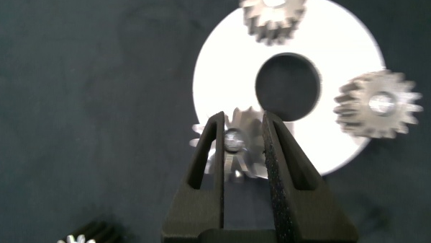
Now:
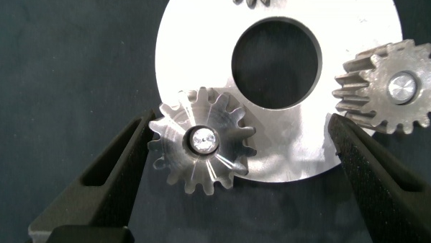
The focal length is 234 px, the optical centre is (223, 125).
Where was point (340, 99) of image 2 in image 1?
[338, 114]
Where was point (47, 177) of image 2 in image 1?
[100, 174]
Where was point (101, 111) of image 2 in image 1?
[148, 121]
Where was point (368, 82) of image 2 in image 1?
[355, 99]
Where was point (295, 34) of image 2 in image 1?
[301, 65]
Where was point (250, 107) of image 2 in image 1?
hidden
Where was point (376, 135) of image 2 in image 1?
[369, 145]
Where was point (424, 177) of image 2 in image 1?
[411, 180]
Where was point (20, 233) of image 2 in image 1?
[72, 222]
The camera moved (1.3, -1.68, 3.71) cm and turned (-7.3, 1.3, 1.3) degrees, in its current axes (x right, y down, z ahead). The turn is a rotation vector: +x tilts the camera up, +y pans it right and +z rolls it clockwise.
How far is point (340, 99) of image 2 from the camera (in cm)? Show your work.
In image 1: (338, 114)
Lens distortion: small
Without the rotation = (338, 114) rotated by (7.3, -1.3, -1.3) degrees = (333, 81)
Disparity in y = 81 - 99 = -18 px
Pixels from centre = 81 - 125 = -44 px
Depth = (focal length * move down - pixels from centre * move ahead) / disparity = (234 * (-1.68) - (-44) * 3.71) / (-18) = (-393.12 - (-163.24)) / (-18) = -229.88 / (-18) = 12.8 cm
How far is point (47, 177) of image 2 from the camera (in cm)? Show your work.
In image 1: (100, 174)
Lens distortion: small
Without the rotation = (100, 174) rotated by (7.3, -1.3, -1.3) degrees = (96, 147)
Disparity in x = 96 - 47 = 49 px
Pixels from centre = 96 - 223 = -127 px
Depth = (focal length * move right - pixels from centre * move ahead) / disparity = (234 * 1.3 - (-127) * 3.71) / 49 = (304.2 - (-471.17)) / 49 = 775.37 / 49 = 15.8 cm
